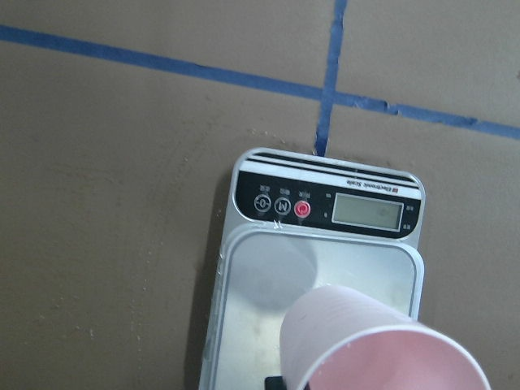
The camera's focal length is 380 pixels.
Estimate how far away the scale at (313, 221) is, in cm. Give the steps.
True span ≈ 14.8 cm
Edges: (218, 266), (419, 298)
Span in the image = √((419 - 218)² + (298 - 266)²) = 204 px
Distance from the camera = focal length × true span / span in the image = 380 × 14.8 / 204 = 27.6 cm
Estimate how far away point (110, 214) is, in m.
0.27
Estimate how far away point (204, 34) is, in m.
0.27
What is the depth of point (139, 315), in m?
0.27
